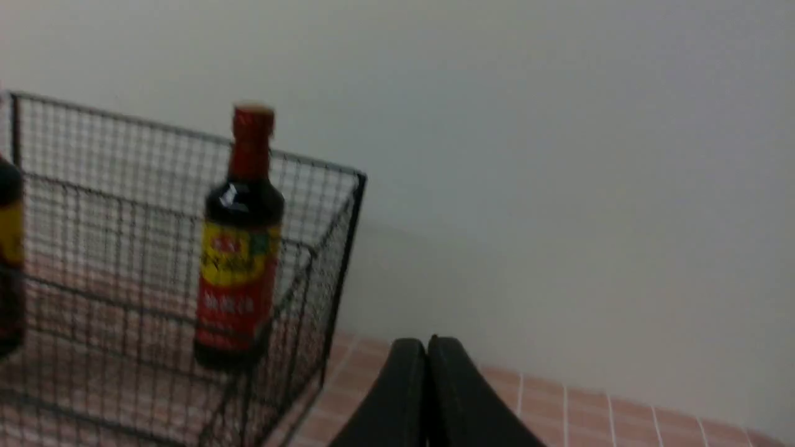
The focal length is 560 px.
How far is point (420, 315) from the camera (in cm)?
67.1
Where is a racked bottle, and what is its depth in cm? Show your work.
Pixel: (244, 212)
Edges: (203, 233), (279, 241)
Apparent span = √((279 - 203)² + (241 - 233)²) = 76 px
Real span ≈ 6.0 cm
Distance = focal length × real span / apparent span = 560 × 6.0 / 76 = 44.2 cm
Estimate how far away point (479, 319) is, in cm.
65.8
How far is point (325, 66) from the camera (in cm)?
56.8
